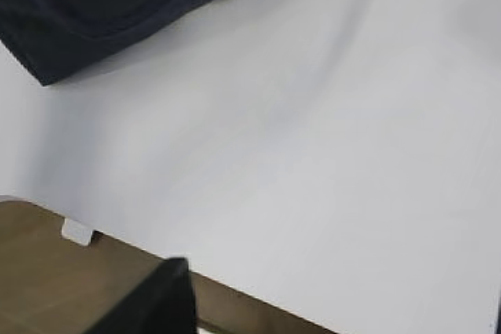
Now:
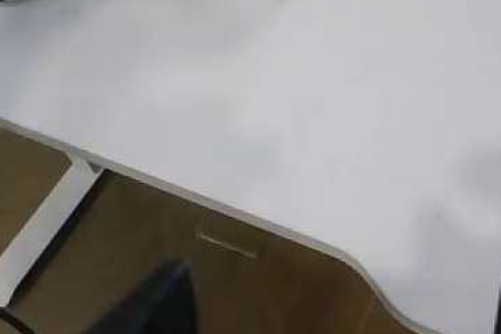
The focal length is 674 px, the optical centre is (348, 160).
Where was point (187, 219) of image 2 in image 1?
hidden
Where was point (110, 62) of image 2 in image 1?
[166, 152]
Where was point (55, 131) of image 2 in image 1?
[126, 232]
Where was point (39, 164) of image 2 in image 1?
hidden
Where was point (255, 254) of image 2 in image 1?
hidden
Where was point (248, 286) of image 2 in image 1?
hidden
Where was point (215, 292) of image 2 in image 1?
hidden
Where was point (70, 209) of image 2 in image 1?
hidden
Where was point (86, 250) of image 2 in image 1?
hidden
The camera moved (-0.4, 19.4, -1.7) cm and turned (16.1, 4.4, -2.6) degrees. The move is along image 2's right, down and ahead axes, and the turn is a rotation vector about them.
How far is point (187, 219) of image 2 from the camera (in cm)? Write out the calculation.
Match in image 1: hidden, so can't triangulate
Estimated depth ≈ 120.8 cm
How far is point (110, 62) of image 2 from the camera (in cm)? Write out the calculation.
Match in image 1: (166, 152)
Lens distortion: small
Without the rotation = (166, 152) rotated by (-16.1, -4.4, 2.6) degrees = (97, 338)
Parallax in y = 338 - 62 = 276 px
Pixels from centre = 338 - 160 = 178 px
Depth = (focal length × move down - pixels from centre × move ahead) / parallax = (674 × 19.4 - 178 × (-1.7)) / 276 = (13075.6 - (-302.6)) / 276 = 13378.2 / 276 = 48.5 cm
